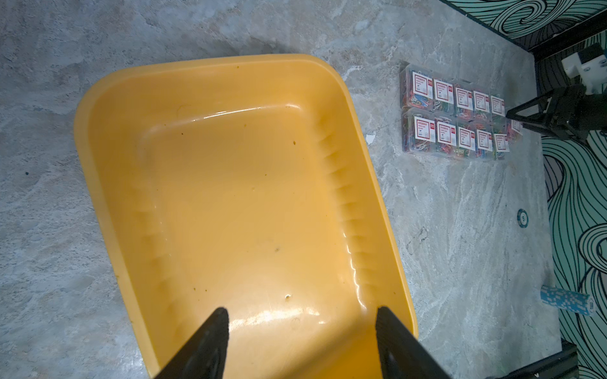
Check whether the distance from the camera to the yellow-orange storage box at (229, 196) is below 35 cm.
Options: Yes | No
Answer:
Yes
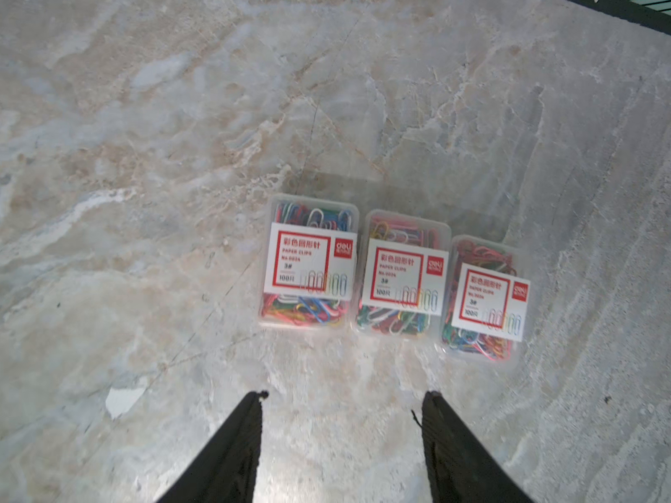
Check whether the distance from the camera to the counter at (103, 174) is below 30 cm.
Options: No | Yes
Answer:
Yes
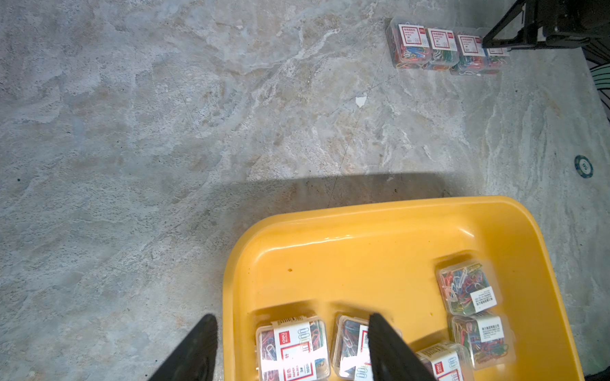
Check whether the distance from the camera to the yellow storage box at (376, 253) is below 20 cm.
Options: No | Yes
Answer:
No
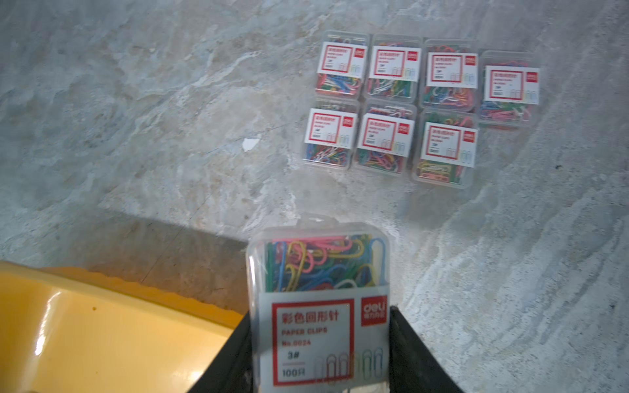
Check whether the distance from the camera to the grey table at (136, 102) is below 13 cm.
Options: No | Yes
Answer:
No
